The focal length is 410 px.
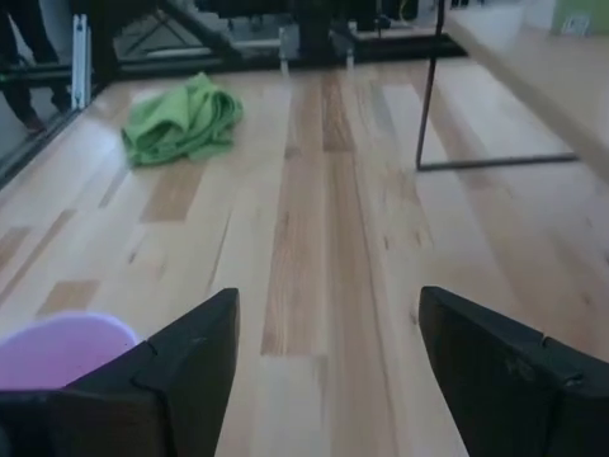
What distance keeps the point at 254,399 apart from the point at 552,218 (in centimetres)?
28.8

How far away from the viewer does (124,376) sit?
0.060 m

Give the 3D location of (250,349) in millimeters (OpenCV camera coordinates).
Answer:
(-36, 81, 274)

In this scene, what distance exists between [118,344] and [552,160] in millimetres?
434

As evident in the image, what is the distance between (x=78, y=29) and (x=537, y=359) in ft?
2.521

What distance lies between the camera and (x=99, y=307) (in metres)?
0.308

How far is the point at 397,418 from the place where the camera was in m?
0.235

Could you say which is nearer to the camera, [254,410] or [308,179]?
[254,410]

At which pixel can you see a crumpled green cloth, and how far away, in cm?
(182, 117), 47.2 cm

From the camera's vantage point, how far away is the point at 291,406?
242 mm

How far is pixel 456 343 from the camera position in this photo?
0.088m

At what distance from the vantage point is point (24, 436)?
0.114ft

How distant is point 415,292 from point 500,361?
0.237 m

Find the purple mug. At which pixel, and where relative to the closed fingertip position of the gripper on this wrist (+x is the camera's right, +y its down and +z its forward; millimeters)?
(36, 349), offset (-130, 36, 74)

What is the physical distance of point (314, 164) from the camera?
17.69 inches

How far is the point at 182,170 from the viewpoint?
458 mm

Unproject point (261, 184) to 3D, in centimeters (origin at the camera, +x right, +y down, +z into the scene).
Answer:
(-4.5, -4.5, 42.7)

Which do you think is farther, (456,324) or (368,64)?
(368,64)

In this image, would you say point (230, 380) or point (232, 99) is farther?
point (232, 99)
